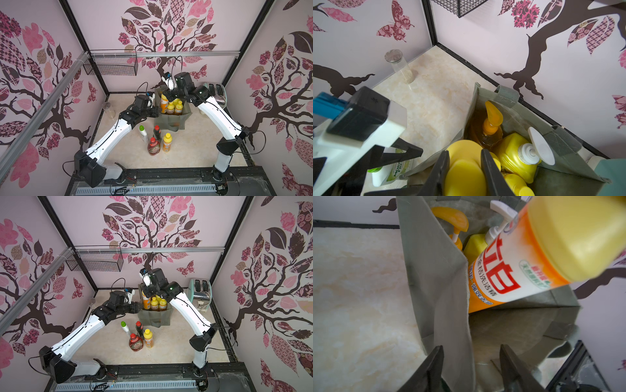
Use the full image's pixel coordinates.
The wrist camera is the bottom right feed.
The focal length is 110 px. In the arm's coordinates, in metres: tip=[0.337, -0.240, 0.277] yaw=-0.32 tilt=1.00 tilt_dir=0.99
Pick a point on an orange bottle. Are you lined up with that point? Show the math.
Orange bottle: at (507, 272)
Going straight down, the gripper lands at: (436, 351)
Error right in the image ≈ 0.014 m
Error up in the image ≈ 0.051 m
Image right, in the arm's axes = (cos(yaw), sin(yaw)) = (cos(-0.32), sin(-0.32)) = (0.949, -0.315)
Image up, in the arm's axes = (-sin(yaw), cos(yaw)) = (0.315, 0.949)
Move = error right × image right + error up × image up = 0.014 × (0.949, -0.315) + 0.051 × (0.315, 0.949) = (0.029, 0.044) m
Target = tip + move = (0.337, -0.240) + (0.029, 0.044) = (0.366, -0.196) m
Distance to move = √(0.029² + 0.044²) = 0.053 m
Lined up (within 0.02 m)? 0.053 ≥ 0.02, so no
